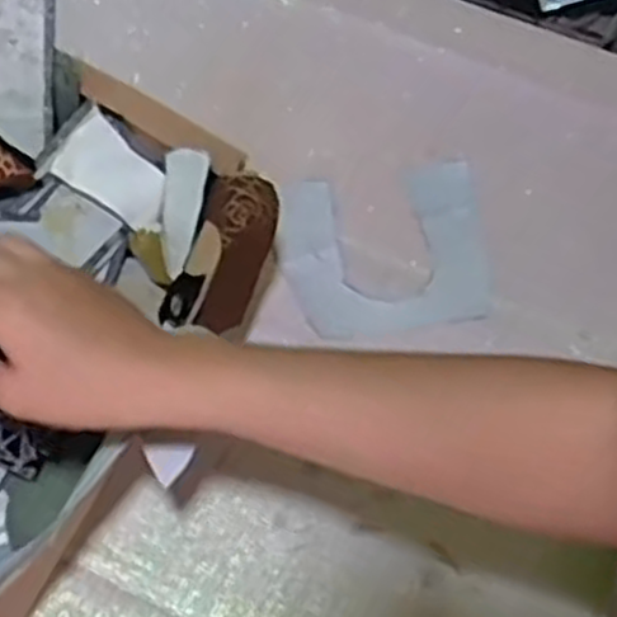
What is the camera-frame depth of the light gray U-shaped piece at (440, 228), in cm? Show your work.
Edge pixels: (281, 268), (482, 238)
Real span parallel to the image plane ≈ 14.1 cm
Span in pixels = √((482 − 281)² + (268 − 238)²) = 203 px
Focal length ≈ 960 px
Distance from the camera = focal length × real span / span in pixels = 960 × 14.1 / 203 = 66.7 cm
